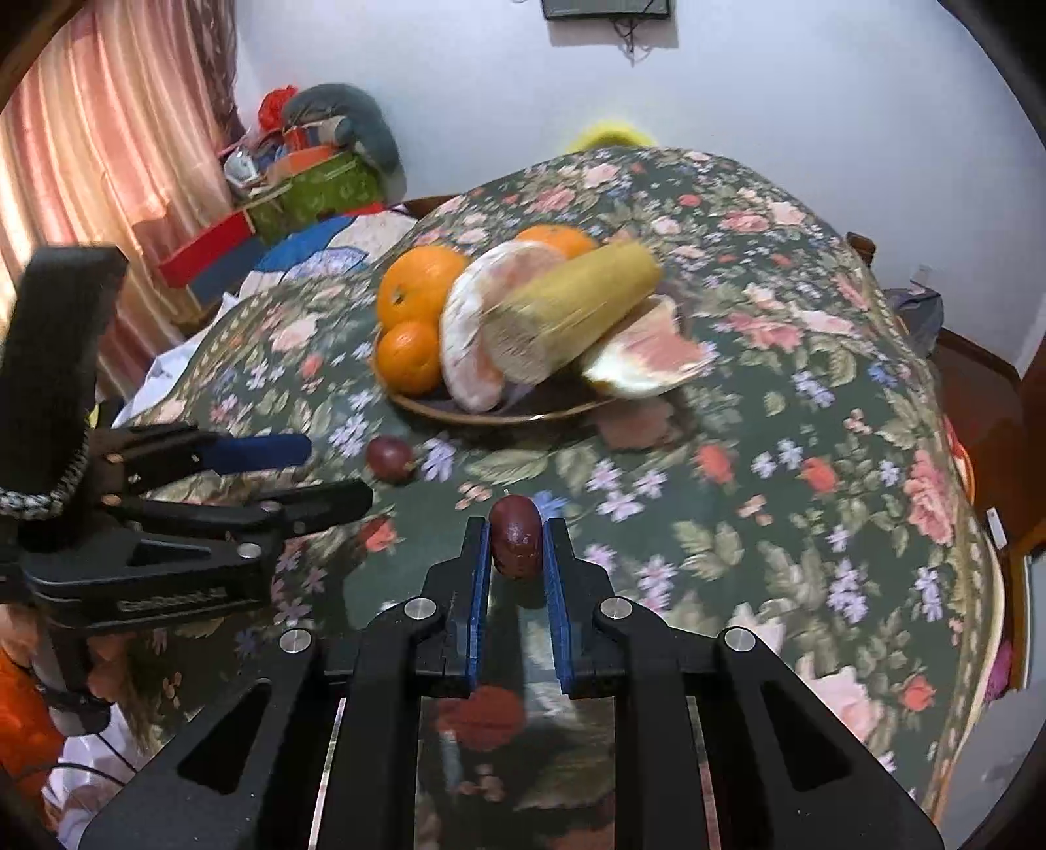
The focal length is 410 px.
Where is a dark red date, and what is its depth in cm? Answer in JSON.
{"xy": [514, 535], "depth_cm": 11.9}
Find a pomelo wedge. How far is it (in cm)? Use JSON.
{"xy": [644, 360], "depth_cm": 15.6}
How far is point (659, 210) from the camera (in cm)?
41.2
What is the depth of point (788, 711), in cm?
4.5
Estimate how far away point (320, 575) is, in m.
0.152
